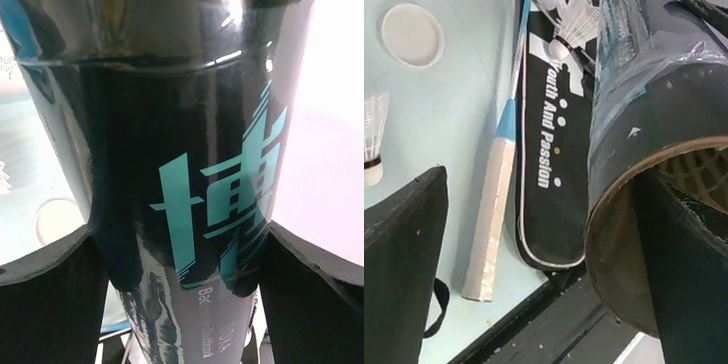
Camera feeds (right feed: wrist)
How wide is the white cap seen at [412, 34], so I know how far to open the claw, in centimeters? 6.6 centimeters
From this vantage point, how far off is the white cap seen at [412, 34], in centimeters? 44.0 centimeters
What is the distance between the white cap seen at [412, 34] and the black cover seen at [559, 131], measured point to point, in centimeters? 20.5 centimeters
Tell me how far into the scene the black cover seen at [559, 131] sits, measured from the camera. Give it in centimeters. 53.7 centimeters
